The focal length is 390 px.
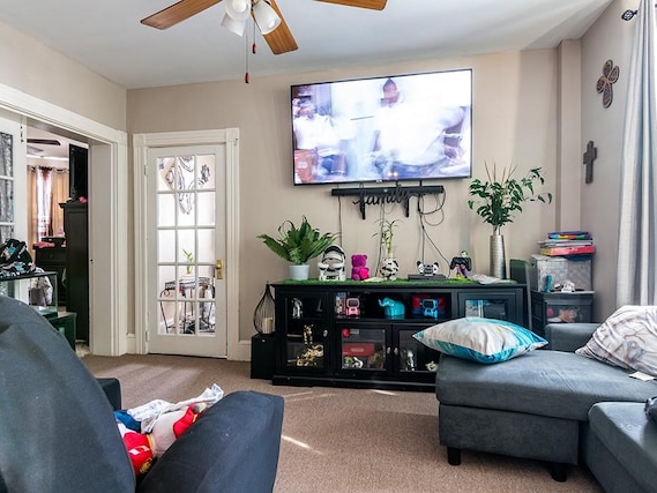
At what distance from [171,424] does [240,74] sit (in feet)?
11.0

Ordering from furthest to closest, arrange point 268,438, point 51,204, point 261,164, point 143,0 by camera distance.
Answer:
point 51,204
point 261,164
point 143,0
point 268,438

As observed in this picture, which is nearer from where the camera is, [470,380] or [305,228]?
[470,380]

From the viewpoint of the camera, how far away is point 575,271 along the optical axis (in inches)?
115

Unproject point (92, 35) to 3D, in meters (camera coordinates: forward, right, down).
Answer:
(2.91, -1.78, -1.59)

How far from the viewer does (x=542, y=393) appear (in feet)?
5.83

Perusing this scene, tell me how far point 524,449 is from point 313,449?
1.03m

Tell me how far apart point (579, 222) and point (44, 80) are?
4349 mm

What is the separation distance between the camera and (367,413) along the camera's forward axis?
2522 millimetres

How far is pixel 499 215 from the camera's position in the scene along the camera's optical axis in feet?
10.1

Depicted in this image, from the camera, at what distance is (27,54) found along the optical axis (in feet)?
9.39

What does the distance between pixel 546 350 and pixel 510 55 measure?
239 cm

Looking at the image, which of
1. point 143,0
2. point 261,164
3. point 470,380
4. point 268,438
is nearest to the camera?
point 268,438

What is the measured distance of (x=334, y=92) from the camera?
338 centimetres

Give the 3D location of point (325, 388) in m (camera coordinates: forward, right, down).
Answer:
(3.00, -0.03, 1.09)

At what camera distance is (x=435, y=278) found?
3033 millimetres

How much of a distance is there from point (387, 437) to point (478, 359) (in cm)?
69

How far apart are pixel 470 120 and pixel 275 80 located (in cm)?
178

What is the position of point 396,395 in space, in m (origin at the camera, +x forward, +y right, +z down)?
(2.84, 0.49, 1.07)

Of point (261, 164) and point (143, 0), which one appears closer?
point (143, 0)

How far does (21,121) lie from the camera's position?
3064 mm

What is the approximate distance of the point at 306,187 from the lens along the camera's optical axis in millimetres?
3569

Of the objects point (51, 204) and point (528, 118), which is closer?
point (528, 118)
